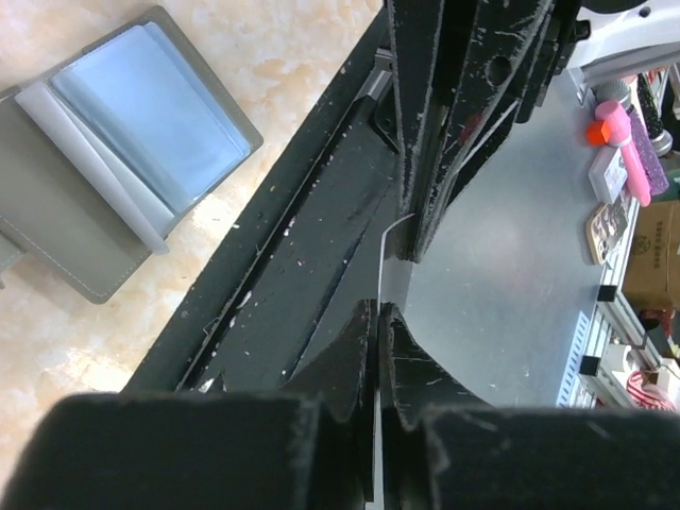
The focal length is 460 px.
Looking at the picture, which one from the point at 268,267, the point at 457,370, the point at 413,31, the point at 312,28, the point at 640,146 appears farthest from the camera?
the point at 640,146

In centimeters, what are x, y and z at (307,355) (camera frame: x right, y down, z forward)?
(-2.4, 7.6, 35.2)

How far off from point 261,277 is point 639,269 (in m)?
3.004

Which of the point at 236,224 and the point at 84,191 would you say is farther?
the point at 236,224

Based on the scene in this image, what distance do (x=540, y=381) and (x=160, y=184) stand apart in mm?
517

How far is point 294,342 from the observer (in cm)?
34.8

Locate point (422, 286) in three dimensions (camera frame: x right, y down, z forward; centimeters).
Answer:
(8.0, 3.0, 43.8)

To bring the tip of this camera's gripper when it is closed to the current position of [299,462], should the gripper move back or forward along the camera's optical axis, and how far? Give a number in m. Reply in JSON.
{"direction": "back", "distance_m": 0.117}

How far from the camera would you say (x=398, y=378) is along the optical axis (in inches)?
3.27

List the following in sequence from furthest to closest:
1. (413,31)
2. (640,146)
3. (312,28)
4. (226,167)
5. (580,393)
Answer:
1. (640,146)
2. (580,393)
3. (312,28)
4. (226,167)
5. (413,31)

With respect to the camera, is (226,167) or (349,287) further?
(349,287)

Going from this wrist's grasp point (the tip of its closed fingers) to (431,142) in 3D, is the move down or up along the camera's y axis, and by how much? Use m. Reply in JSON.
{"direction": "up", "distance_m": 0.060}

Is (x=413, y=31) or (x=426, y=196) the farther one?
(x=426, y=196)

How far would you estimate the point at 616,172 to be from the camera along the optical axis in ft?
2.244

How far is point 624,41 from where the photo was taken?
32.9 cm

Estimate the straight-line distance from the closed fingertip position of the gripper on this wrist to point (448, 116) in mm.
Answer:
74

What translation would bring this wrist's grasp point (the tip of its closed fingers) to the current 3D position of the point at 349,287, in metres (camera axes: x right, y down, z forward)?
(-0.004, 0.007, 0.231)

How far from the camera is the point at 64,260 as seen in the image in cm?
23.8

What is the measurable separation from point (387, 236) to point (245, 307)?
0.170 meters

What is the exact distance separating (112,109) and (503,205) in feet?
1.367

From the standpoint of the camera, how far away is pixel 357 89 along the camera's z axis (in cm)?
40.0

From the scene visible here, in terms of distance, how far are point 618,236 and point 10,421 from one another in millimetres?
796

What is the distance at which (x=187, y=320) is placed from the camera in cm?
30.5

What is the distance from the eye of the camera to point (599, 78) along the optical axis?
2.172ft

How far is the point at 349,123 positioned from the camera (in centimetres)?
38.8

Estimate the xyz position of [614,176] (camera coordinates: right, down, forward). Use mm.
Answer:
(428, -122, 680)

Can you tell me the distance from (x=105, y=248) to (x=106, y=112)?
77mm
